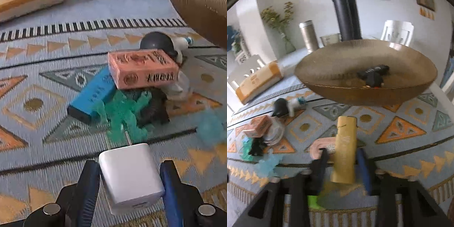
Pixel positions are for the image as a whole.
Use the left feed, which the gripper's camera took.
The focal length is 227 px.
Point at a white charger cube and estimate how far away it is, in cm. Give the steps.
Pixel: (130, 176)
Edges: (103, 185), (158, 170)
Apparent span = sqrt((158 - 103)**2 + (185 - 170)**2) = 57 px
Actual span ~ 2.8 cm
Depth = focal length * actual span / apparent span = 227 * 2.8 / 57 = 11.2 cm
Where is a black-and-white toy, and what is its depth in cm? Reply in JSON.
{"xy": [160, 43], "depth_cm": 24.4}
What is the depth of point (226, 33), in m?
0.25
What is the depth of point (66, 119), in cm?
19.2
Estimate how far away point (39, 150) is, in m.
0.17
